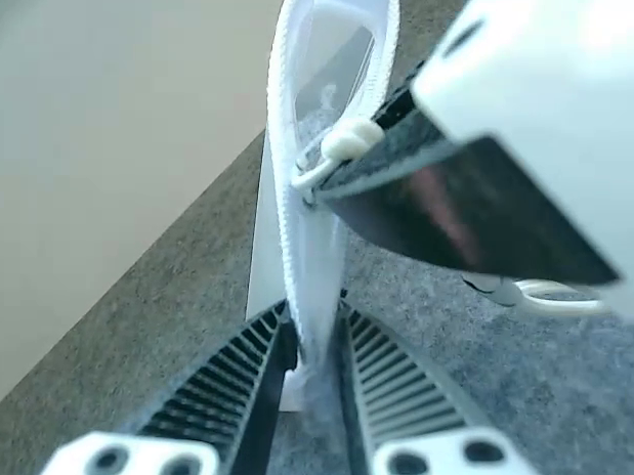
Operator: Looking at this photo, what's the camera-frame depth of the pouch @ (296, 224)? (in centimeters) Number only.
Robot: 11.7
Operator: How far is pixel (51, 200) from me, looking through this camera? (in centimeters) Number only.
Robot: 39.4
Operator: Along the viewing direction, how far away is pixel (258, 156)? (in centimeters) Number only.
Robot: 42.5
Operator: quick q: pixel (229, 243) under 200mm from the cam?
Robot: no
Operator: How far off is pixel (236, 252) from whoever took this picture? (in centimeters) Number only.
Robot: 36.6
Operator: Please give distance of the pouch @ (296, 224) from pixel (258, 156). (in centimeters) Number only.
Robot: 32.0
